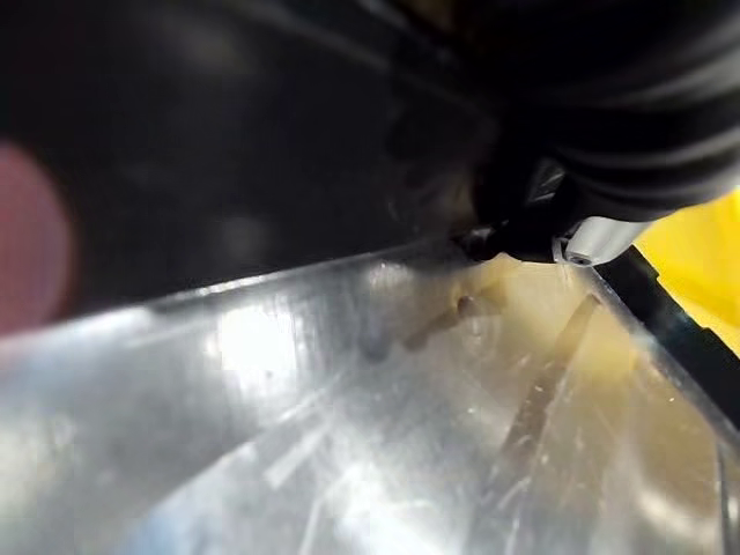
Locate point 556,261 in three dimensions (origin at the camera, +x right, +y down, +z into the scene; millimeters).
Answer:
(54, -11, 110)

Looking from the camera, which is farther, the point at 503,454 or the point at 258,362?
the point at 503,454

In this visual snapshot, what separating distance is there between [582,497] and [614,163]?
90 mm

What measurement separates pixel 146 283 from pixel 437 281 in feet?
0.245

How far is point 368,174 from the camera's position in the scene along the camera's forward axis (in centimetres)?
7.4

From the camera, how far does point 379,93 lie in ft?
0.204

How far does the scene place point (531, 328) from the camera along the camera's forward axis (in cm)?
12.7

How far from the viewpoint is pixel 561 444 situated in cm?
10.8

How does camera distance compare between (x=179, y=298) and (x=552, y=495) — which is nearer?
(x=179, y=298)

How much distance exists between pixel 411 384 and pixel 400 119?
2.30 inches

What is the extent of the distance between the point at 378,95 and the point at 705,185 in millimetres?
60

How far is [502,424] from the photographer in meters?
0.099

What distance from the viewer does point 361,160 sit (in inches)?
2.76

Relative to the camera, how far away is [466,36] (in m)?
0.063

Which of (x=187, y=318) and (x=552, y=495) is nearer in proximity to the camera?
(x=187, y=318)

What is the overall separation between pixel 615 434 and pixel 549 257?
6.8 cm

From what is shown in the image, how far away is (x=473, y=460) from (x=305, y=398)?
4.5 centimetres

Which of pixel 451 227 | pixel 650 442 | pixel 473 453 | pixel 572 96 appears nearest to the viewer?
pixel 572 96

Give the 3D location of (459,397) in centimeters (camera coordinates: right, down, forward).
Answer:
(2.2, 2.6, 9.5)

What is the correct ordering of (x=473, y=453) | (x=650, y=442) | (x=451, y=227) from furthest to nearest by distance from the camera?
(x=650, y=442)
(x=451, y=227)
(x=473, y=453)

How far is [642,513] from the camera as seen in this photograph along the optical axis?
0.112m

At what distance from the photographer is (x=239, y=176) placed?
5.7 centimetres

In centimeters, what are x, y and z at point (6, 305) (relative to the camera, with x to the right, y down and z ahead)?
(-4.9, 0.1, 4.8)
